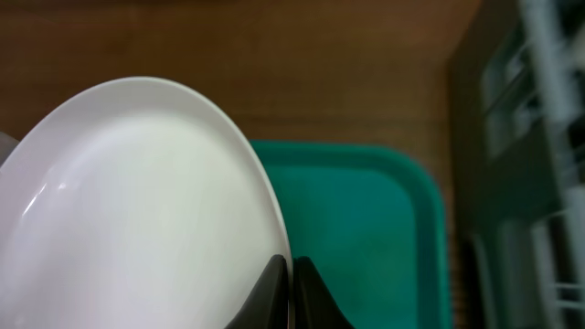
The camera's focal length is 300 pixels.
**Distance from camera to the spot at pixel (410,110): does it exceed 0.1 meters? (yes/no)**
Yes.

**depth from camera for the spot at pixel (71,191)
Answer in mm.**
138 millimeters.

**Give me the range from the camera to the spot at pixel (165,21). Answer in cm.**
35.9 centimeters.

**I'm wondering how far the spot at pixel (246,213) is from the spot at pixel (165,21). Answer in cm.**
33.9 centimeters.

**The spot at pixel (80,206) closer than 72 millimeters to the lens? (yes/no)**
No.

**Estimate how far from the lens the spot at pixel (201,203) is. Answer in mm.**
119 millimeters.

